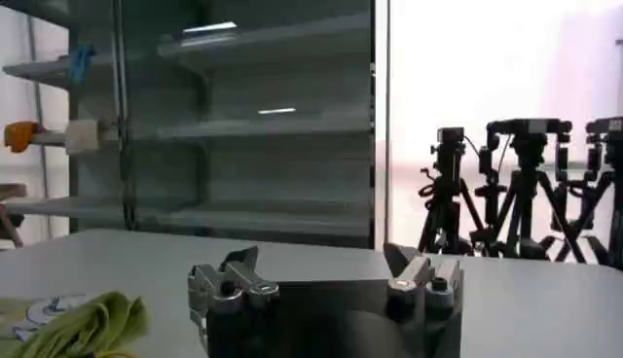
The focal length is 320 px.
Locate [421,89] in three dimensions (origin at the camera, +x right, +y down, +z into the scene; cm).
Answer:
(48.8, -44.1, 147.3)

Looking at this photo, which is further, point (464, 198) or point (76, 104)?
point (76, 104)

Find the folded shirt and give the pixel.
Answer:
(83,325)

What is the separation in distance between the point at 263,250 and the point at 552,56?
1492mm

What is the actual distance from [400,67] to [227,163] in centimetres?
95.4

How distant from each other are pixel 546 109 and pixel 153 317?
1645mm

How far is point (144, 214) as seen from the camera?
131.1cm

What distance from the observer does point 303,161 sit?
1514 mm

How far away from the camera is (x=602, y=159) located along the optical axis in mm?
1161

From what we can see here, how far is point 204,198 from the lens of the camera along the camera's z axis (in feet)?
5.448

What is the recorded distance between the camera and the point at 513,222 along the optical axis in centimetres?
108.8

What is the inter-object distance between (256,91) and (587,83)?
57.50 inches

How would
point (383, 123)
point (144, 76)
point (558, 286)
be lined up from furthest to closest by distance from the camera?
1. point (144, 76)
2. point (383, 123)
3. point (558, 286)

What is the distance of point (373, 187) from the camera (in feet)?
3.242

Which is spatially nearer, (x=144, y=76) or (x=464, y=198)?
(x=464, y=198)

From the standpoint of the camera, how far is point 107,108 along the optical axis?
73.17 inches

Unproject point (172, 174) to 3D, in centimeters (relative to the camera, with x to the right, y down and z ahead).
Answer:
(-65.0, -4.9, 146.5)

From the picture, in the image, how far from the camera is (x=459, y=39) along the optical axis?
1.441 metres
